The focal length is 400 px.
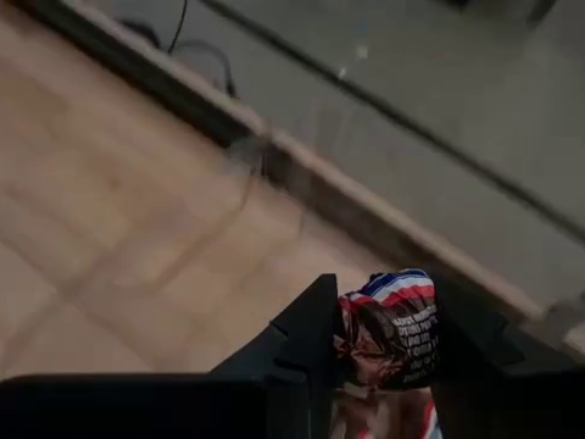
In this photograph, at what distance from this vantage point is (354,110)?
4.738 ft

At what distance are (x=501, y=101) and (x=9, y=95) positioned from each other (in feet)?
5.603

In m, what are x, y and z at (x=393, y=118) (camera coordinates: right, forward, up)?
(0.374, 1.444, 0.372)

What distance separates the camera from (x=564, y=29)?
6.230ft

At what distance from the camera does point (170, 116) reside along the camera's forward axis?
299mm

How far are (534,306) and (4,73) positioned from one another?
0.396 m

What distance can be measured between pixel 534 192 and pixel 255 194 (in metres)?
1.401

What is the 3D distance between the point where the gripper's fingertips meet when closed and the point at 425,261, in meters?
0.160

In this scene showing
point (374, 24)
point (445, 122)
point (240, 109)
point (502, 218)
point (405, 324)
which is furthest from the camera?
point (374, 24)

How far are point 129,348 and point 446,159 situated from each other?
135.1cm

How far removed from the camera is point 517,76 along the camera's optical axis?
1.662 m

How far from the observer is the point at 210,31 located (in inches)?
61.96

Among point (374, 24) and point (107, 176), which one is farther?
point (374, 24)

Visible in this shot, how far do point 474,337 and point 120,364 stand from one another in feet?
0.653

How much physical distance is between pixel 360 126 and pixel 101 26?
1.173 meters

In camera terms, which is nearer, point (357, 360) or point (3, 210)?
point (357, 360)

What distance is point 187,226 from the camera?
25.7 centimetres

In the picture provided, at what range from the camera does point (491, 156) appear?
55.42 inches

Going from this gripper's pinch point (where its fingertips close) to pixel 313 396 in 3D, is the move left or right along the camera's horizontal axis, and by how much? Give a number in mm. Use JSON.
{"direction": "left", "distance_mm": 18}

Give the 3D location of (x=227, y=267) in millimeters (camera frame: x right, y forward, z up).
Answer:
(-39, 246, -29)

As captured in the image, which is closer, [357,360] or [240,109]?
[357,360]

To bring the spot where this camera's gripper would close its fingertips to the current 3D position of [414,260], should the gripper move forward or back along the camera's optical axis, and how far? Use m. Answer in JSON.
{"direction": "forward", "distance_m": 0.147}

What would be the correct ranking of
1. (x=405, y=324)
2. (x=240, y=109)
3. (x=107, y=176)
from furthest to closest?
(x=240, y=109) → (x=107, y=176) → (x=405, y=324)

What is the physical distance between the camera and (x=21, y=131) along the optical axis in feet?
0.914

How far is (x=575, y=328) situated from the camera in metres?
0.230

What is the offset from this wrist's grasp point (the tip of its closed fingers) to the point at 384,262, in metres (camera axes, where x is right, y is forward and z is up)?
(0.039, 0.149, -0.009)

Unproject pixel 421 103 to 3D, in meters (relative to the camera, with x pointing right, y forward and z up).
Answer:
(0.501, 1.504, 0.453)
